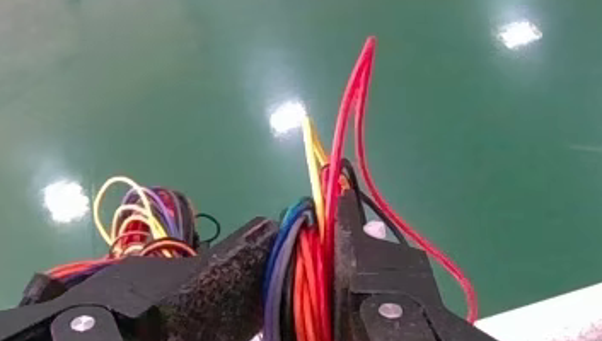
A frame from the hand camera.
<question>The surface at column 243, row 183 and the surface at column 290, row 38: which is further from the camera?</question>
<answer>surface at column 290, row 38</answer>
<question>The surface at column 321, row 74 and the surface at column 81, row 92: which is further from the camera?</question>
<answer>surface at column 81, row 92</answer>
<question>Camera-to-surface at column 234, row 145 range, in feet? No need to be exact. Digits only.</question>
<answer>7</answer>
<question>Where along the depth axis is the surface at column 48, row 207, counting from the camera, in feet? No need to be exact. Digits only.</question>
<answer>7</answer>
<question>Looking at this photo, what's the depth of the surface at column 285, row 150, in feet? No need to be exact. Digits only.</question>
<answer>7</answer>
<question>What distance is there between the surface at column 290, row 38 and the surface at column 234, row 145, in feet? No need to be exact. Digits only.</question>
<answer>2</answer>
